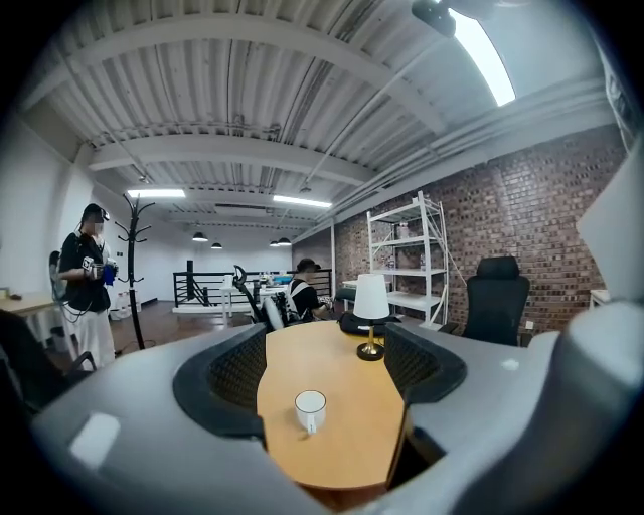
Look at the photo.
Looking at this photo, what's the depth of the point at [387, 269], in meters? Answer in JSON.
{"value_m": 2.12}
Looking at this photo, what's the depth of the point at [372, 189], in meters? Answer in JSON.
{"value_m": 2.71}
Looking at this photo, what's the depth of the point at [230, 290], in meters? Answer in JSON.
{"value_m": 2.33}
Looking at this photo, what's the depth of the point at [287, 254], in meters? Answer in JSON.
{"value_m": 5.33}
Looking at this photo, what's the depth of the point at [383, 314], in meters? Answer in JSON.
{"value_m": 0.56}
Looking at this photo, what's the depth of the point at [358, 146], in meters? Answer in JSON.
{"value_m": 2.06}
